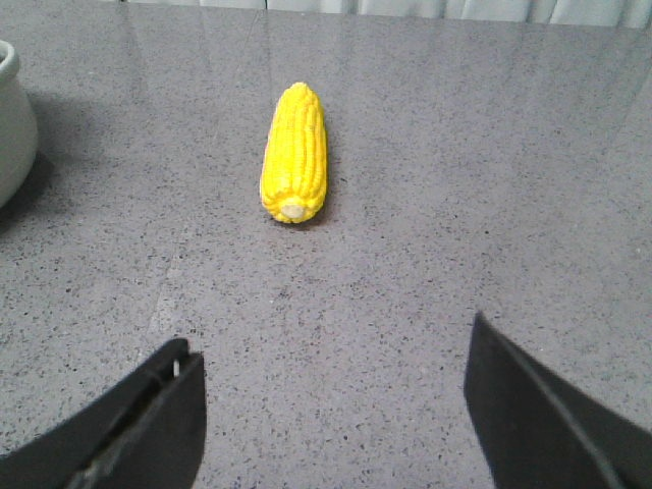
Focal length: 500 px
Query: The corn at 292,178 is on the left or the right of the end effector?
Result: Should be left.
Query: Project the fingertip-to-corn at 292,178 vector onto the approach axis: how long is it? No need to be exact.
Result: 26cm along the approach axis.
